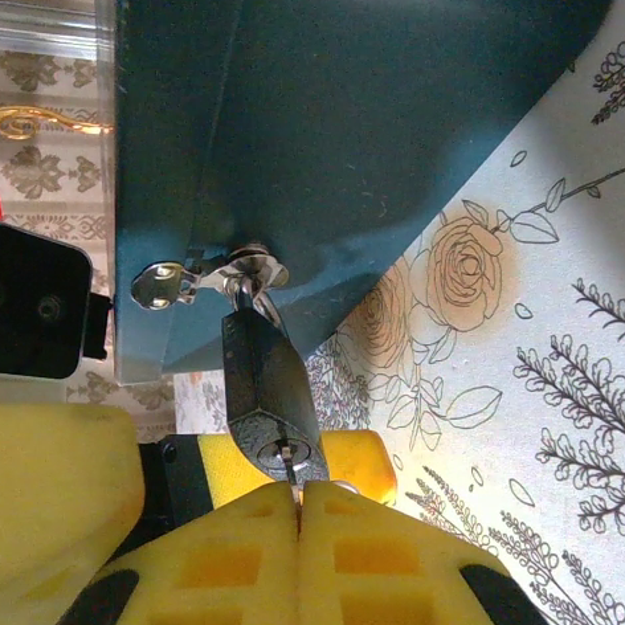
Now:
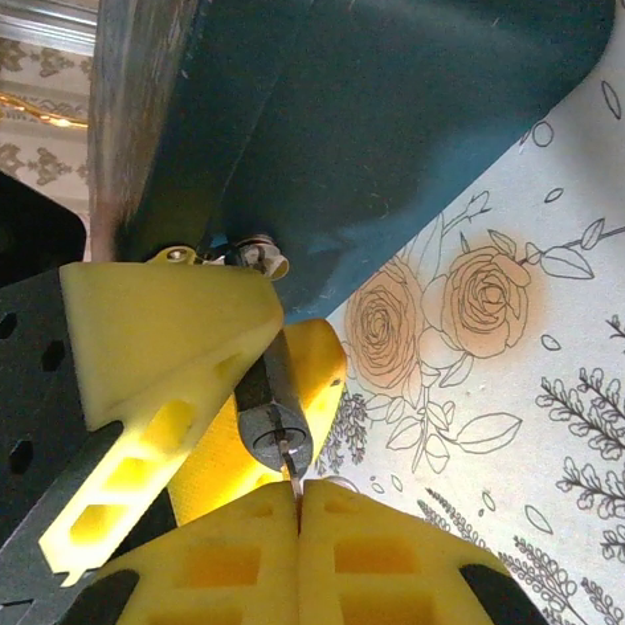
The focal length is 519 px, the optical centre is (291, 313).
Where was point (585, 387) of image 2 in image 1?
[557, 355]
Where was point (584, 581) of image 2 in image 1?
[565, 554]
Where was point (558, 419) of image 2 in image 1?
[533, 389]
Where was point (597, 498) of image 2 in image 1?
[573, 468]
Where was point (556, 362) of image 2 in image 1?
[529, 330]
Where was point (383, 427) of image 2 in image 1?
[383, 406]
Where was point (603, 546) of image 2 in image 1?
[580, 517]
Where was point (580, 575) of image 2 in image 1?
[561, 548]
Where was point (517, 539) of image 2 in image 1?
[503, 514]
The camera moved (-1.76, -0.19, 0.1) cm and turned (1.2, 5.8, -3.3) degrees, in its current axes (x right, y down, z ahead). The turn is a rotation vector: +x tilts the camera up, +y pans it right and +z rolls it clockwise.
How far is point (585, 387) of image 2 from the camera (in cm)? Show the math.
In image 1: (557, 355)
Lens distortion: small
Without the rotation = (557, 355) rotated by (-1.2, -5.8, 3.3) degrees = (491, 377)
Disparity in x = 491 - 585 = -94 px
Pixels from centre = 491 - 291 = 200 px
Depth = (focal length × move right - pixels from centre × move ahead) / disparity = (519 × (-1.76) - 200 × 0.1) / (-94) = (-913.44 - 20) / (-94) = -933.44 / (-94) = 9.9 cm
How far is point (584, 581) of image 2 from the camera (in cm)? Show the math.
In image 1: (565, 554)
Lens distortion: small
Without the rotation = (565, 554) rotated by (-1.2, -5.8, 3.3) degrees = (490, 570)
Disparity in x = 490 - 584 = -94 px
Pixels from centre = 490 - 291 = 199 px
Depth = (focal length × move right - pixels from centre × move ahead) / disparity = (519 × (-1.76) - 199 × 0.1) / (-94) = (-913.44 - 19.9) / (-94) = -933.34 / (-94) = 9.9 cm
